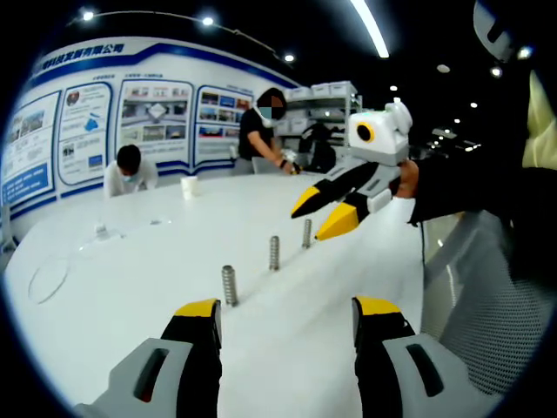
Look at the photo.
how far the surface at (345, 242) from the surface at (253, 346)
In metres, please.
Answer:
Approximately 0.306 metres.
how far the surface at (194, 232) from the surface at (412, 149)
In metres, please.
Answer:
Approximately 4.418 metres.
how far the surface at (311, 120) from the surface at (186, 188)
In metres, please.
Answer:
Approximately 2.577 metres.
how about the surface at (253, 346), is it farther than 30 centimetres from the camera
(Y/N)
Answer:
N.
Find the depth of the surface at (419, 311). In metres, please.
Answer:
0.185 metres or so.
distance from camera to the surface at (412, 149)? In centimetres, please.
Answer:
Around 317.8 centimetres.
